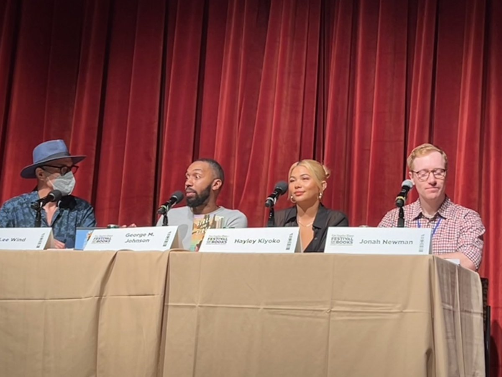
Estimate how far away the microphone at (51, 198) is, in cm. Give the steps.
Edges: (39, 202), (62, 193)
True span across the line of sight ~ 11.6 cm
Span in the image = sqrt((62 - 39)**2 + (202 - 193)**2) = 25 px
Focal length ~ 720 px
Distance = focal length * true span / span in the image = 720 * 11.6 / 25 = 334.1 cm
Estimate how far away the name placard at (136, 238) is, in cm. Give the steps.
Edges: (87, 240), (177, 237)
True span across the line of sight ~ 33.1 cm
Span in the image = sqrt((177 - 87)**2 + (240 - 237)**2) = 90 px
Distance = focal length * true span / span in the image = 720 * 33.1 / 90 = 264.8 cm
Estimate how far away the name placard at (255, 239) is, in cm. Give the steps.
Edges: (202, 240), (299, 240)
True span across the line of sight ~ 33.1 cm
Span in the image = 299 - 202 = 97 px
Distance = focal length * true span / span in the image = 720 * 33.1 / 97 = 245.7 cm
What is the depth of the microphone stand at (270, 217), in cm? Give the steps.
Edges: (271, 205), (271, 226)
True span across the line of sight ~ 8.9 cm
Span in the image = 226 - 205 = 21 px
Distance = focal length * true span / span in the image = 720 * 8.9 / 21 = 305.1 cm
